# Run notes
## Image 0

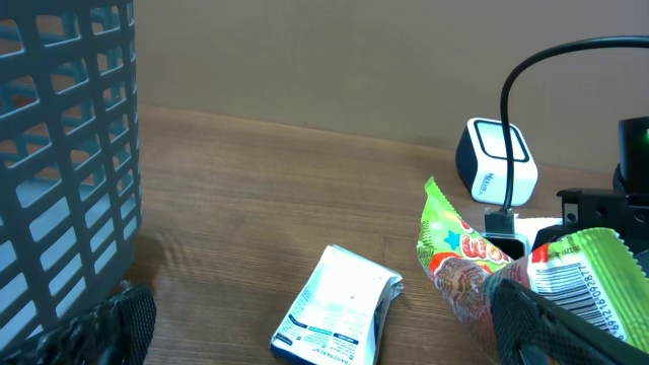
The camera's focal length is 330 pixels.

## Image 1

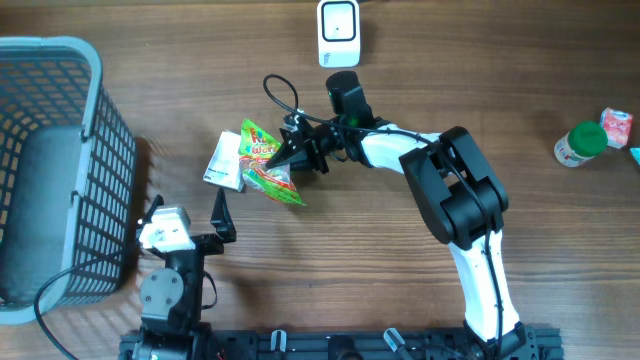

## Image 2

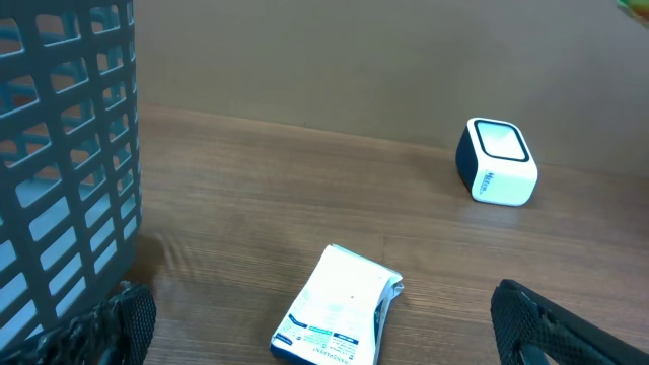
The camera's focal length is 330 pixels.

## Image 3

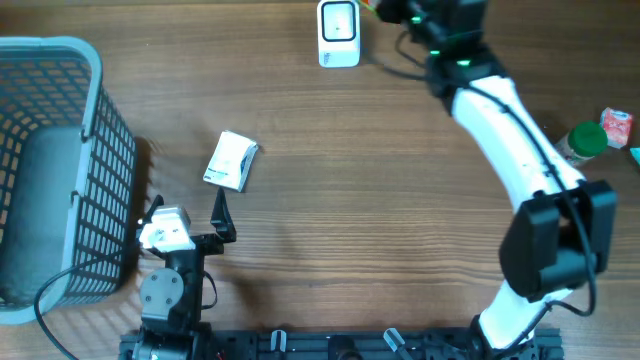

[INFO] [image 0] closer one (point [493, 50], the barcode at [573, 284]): The barcode at [573, 284]
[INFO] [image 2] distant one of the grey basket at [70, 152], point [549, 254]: Point [549, 254]
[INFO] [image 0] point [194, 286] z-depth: 29.4 centimetres
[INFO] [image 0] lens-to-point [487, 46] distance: 52.7 centimetres
